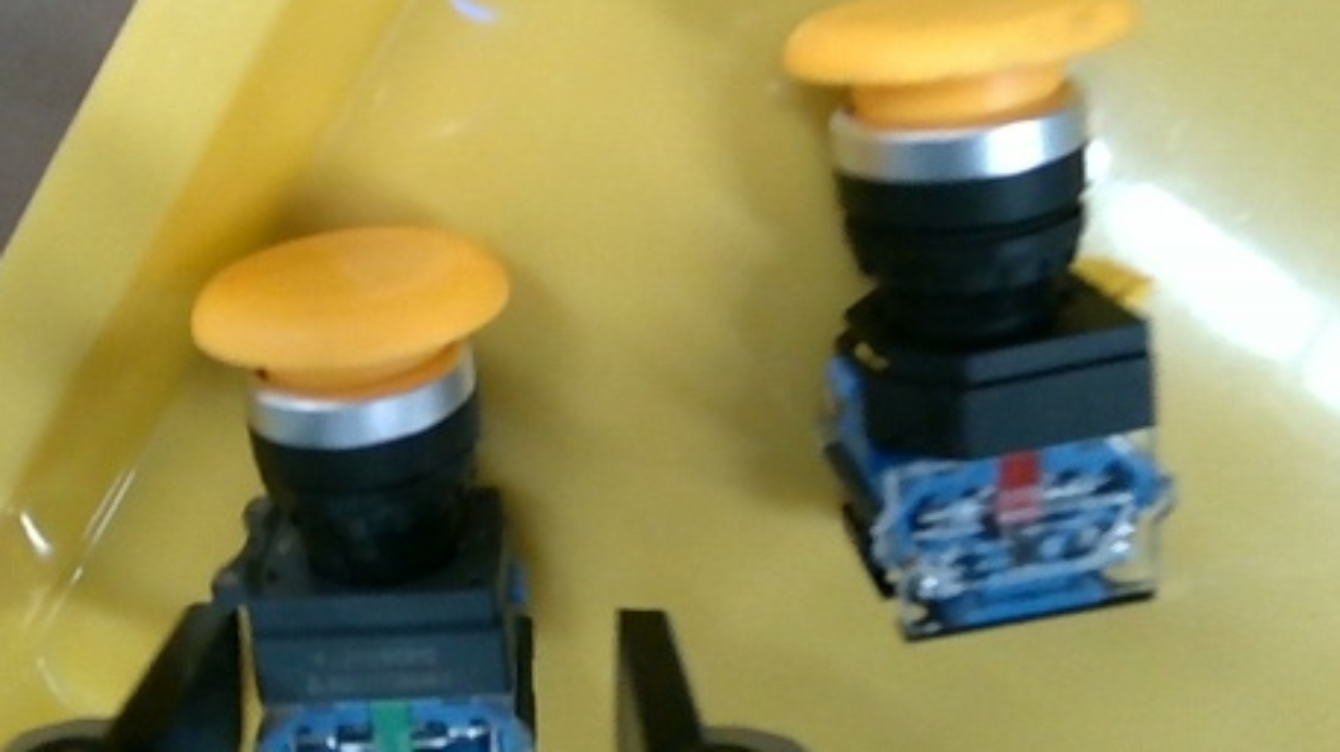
(1) how wide would u say the yellow button near (342, 309) is
Solution: 1.4 in
(2) Quick one: depth of the yellow button near (342, 309)?
Solution: 5.2 in
